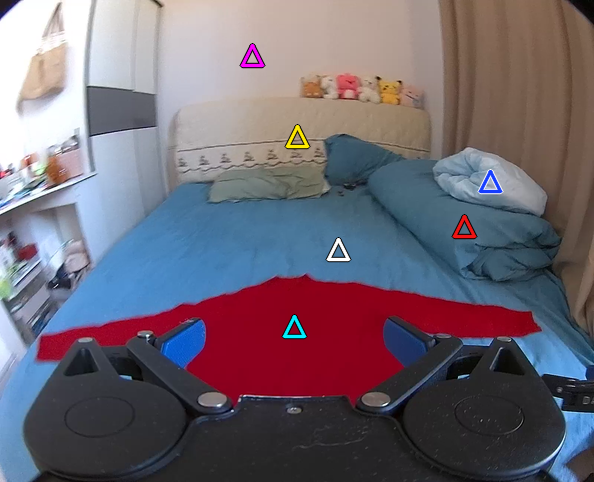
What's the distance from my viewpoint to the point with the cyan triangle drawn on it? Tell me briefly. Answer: Maybe 0.562 m.
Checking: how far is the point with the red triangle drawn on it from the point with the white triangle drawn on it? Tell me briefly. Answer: About 0.408 m apart.
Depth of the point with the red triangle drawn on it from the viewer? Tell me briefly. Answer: 0.678 m or so.
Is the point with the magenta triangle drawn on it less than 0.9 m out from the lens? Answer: No
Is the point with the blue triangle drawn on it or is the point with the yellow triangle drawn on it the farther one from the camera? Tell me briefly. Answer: The point with the yellow triangle drawn on it, it's more distant.
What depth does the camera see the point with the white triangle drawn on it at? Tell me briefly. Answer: 0.881 m from the camera.
